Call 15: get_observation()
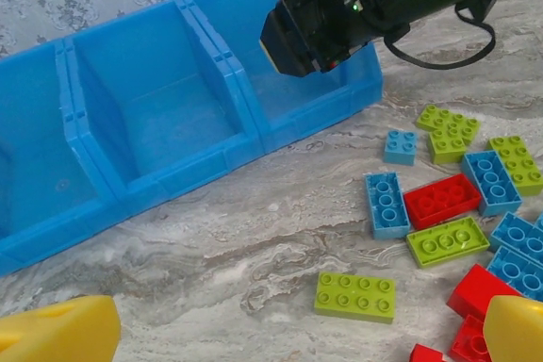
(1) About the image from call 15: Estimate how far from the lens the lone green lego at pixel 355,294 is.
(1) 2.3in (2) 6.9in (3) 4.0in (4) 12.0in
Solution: 4
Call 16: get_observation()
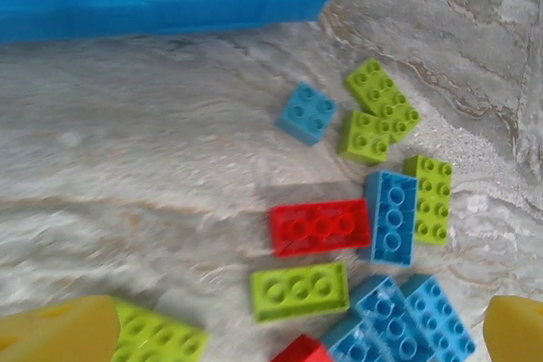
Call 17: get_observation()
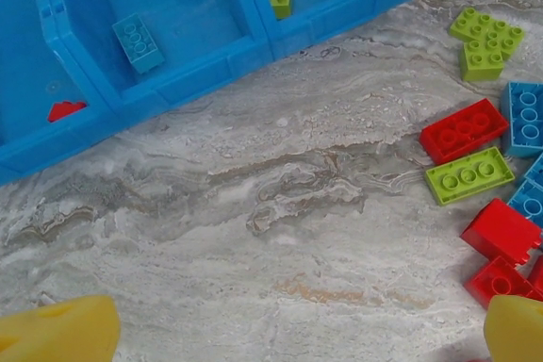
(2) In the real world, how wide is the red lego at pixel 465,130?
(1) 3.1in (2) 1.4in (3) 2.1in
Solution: 2
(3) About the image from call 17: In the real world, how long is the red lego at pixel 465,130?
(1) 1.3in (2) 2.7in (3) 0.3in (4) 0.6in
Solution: 2
